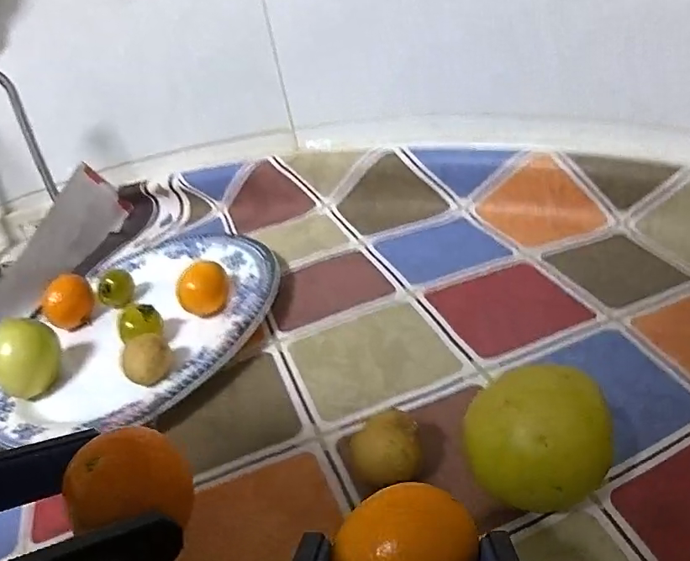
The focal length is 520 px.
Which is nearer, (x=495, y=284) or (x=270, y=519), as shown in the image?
(x=270, y=519)

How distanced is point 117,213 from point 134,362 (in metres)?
0.301

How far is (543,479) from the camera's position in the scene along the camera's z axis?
0.134m

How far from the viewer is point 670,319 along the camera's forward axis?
0.225 m

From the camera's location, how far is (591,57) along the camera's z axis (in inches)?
11.97

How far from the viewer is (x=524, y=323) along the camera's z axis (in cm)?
24.4

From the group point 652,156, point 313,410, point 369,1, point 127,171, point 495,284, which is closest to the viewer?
point 313,410

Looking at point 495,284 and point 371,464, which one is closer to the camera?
point 371,464

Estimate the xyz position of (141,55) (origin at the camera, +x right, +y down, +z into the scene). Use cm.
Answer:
(-19.5, -22.4, 43.9)

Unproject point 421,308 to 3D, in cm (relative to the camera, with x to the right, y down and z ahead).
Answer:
(4.0, 1.4, 27.1)

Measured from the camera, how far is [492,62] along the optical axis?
0.336m

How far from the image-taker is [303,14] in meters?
0.368

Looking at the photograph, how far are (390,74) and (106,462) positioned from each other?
0.335 metres

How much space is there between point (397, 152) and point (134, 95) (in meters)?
0.281

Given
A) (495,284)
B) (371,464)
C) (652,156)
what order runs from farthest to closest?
(652,156) > (495,284) > (371,464)

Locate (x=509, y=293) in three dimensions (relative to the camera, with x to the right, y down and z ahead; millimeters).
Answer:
(87, 5, 267)

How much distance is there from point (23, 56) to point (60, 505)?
530 mm

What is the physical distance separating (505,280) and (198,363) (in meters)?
0.170

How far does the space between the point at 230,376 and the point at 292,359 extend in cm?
3.3

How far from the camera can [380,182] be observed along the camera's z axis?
1.256 feet

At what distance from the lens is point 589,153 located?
31.8cm

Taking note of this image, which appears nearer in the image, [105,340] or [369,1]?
[105,340]

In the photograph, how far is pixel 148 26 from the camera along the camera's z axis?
418mm
